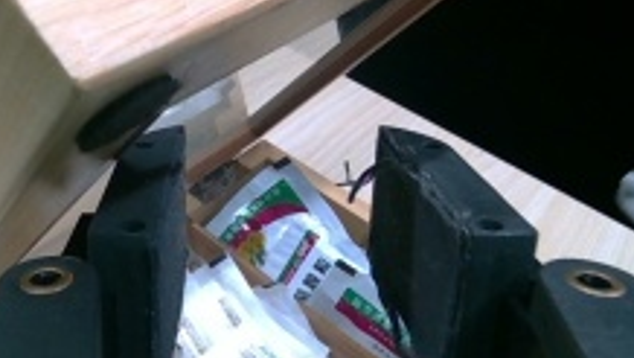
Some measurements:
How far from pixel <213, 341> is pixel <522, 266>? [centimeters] 21.5 cm
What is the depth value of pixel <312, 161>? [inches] 19.0 in
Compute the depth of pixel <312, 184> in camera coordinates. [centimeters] 33.7 cm
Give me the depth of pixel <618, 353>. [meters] 0.064 m
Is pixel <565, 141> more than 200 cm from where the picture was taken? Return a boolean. false
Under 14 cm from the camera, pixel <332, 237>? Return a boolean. false
